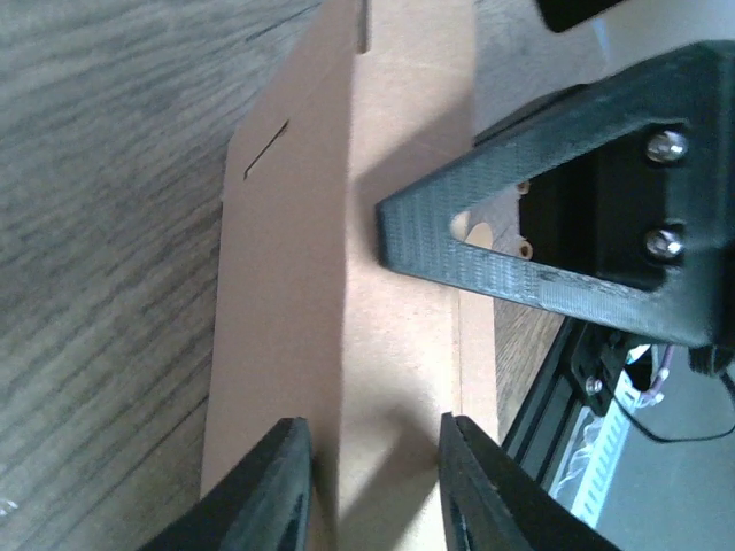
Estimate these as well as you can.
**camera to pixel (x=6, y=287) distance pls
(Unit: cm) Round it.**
16 centimetres

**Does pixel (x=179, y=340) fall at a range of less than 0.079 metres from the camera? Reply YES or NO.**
NO

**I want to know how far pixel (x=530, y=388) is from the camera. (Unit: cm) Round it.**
34 centimetres

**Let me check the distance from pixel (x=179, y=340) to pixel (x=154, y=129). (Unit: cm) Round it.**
10 centimetres

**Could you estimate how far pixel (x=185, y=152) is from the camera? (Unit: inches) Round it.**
8 inches

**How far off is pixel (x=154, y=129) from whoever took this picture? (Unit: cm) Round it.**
20 centimetres

